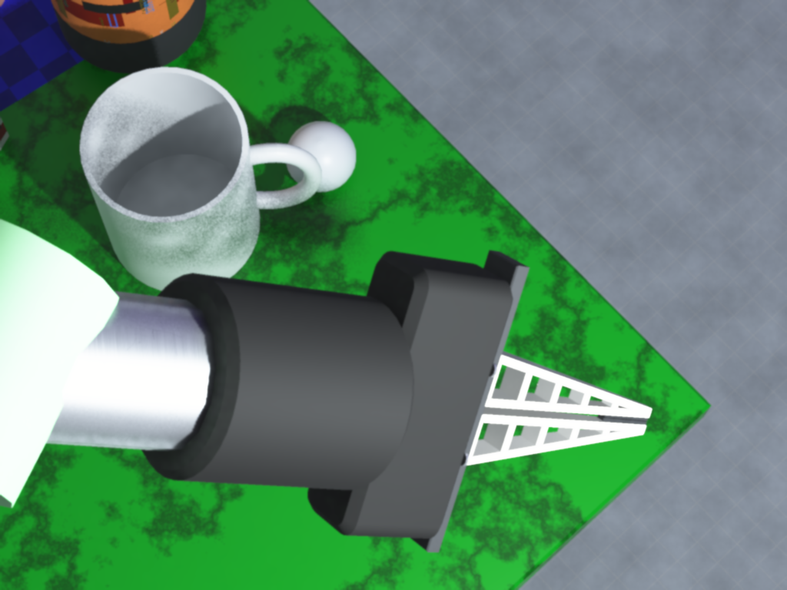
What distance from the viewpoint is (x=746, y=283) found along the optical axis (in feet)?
6.423

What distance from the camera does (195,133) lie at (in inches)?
40.23

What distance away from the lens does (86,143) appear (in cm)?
93.7

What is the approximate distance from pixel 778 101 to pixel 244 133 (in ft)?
3.947

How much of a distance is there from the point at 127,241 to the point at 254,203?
7.5 cm

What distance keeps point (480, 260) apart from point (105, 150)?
219 mm

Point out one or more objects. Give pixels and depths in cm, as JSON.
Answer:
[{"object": "ball", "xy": [327, 153], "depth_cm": 101.7}]

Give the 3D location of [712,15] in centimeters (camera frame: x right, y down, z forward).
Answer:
(35.7, -31.3, 205.6)

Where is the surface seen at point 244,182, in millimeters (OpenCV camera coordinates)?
(-77, -58, 947)

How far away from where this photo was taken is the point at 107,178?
3.307 feet

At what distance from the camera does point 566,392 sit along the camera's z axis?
1.017 meters

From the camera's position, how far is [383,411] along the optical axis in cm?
59.4

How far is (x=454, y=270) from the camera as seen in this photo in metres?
0.627

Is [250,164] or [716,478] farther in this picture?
[716,478]

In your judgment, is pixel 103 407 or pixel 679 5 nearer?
pixel 103 407

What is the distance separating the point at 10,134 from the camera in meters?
1.059

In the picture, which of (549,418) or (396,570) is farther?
(396,570)

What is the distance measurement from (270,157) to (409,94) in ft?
3.544
